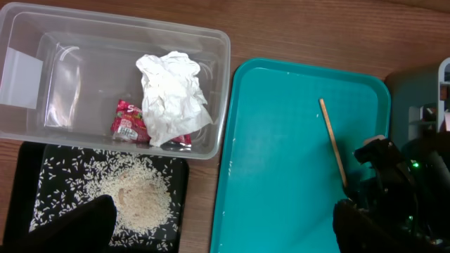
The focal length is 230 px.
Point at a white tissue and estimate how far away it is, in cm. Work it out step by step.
Location: (172, 95)
Opposite edges: (163, 56), (181, 135)
Size in the image = sqrt((181 - 163)^2 + (135 - 56)^2) = 81 px
Physical size: about 13.9 cm
Depth = focal length * physical size / size in the image = 230 * 13.9 / 81 = 39.5 cm
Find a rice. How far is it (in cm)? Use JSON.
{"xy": [134, 193], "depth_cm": 40.0}
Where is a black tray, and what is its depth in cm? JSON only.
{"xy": [27, 175], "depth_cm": 38.4}
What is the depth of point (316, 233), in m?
0.420
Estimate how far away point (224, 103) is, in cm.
32.3
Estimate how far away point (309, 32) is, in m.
0.445
